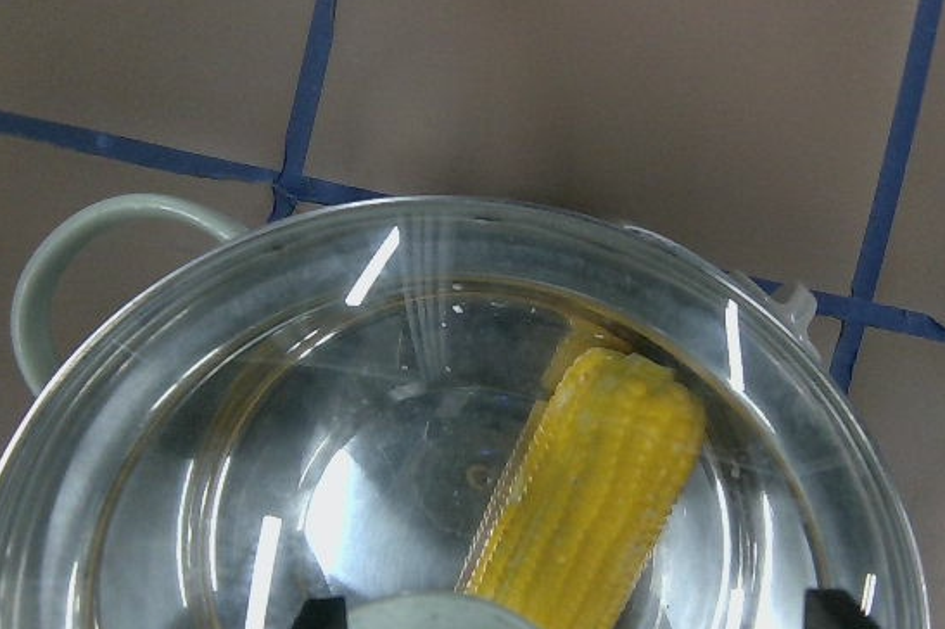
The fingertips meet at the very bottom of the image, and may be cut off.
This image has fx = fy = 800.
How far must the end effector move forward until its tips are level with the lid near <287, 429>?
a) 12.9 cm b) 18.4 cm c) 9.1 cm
a

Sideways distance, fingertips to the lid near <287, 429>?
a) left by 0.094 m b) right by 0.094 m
a

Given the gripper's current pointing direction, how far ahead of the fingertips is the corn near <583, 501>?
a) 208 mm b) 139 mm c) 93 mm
c

